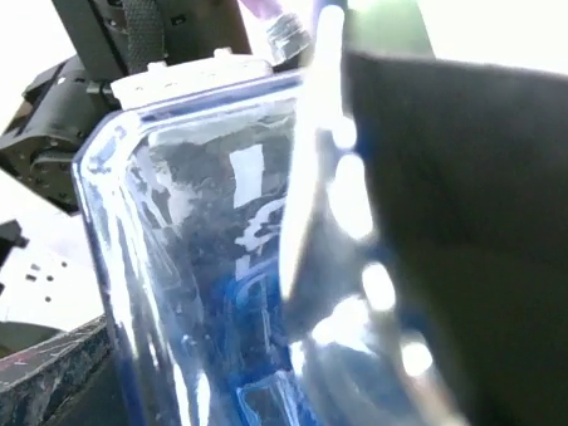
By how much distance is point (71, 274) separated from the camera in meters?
0.51

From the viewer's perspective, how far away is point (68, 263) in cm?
50.7

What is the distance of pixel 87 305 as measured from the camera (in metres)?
0.51

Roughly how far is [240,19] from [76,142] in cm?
10.4

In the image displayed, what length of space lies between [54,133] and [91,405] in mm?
200

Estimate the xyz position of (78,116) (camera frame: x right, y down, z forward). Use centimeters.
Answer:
(-10.0, -4.8, 28.1)

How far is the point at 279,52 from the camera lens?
16.2 centimetres

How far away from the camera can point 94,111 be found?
28.3 cm

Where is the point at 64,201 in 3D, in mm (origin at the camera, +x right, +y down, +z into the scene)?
(-119, -6, 311)

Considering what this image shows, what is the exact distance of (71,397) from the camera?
0.315 feet

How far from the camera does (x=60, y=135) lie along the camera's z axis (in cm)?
27.3

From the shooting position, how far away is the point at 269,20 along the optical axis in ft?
0.54

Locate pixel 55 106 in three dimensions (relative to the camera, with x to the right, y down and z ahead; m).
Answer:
(-0.113, -0.053, 0.286)

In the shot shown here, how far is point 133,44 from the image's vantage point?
0.22m

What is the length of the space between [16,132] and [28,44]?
42.7cm
